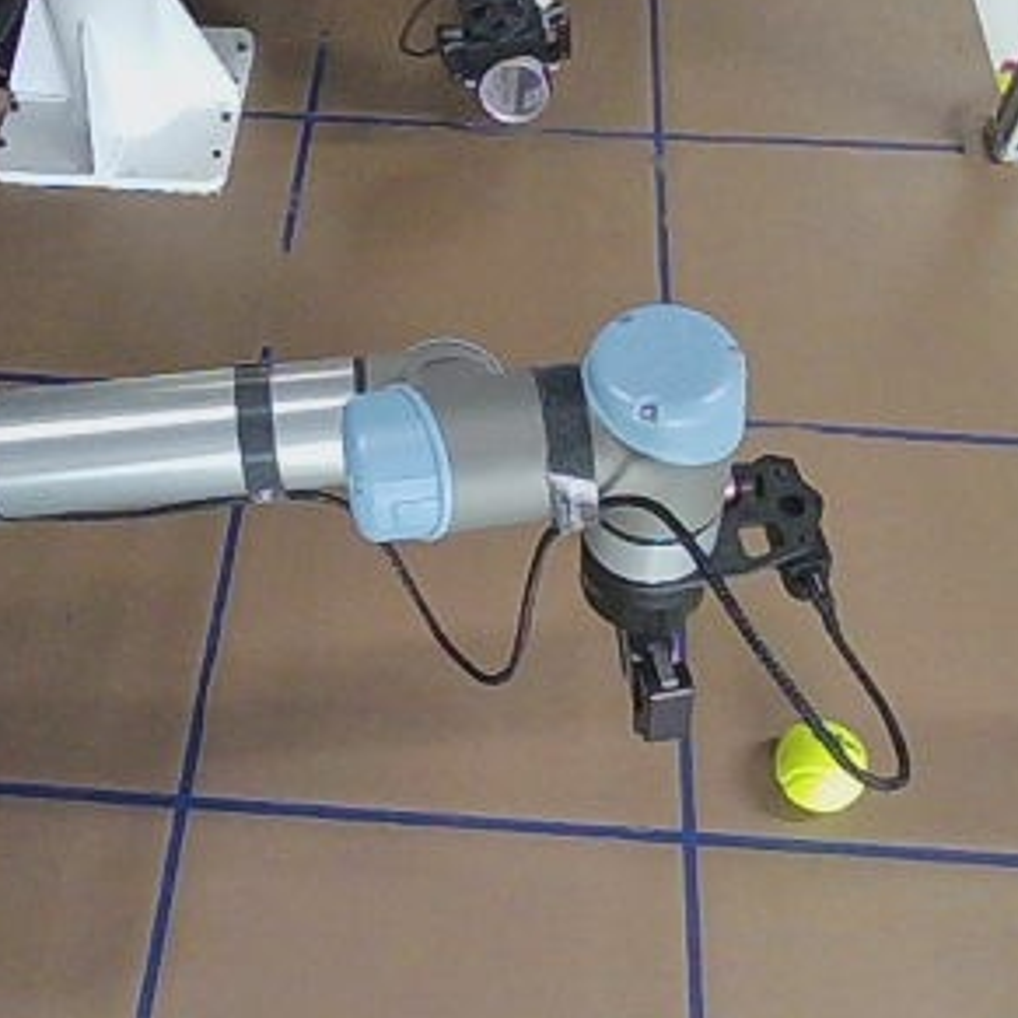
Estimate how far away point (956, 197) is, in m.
1.405
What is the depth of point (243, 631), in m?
1.107
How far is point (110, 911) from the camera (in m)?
0.974
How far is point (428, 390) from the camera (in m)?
0.621
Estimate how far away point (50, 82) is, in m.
1.461
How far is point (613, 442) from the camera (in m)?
0.603
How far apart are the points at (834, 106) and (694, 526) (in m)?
1.005
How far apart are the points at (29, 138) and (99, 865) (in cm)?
81.7
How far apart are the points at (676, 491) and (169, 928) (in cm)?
57.6
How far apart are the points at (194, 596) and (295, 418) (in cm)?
44.4
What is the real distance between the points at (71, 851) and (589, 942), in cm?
40.1
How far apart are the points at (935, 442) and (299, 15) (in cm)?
90.0
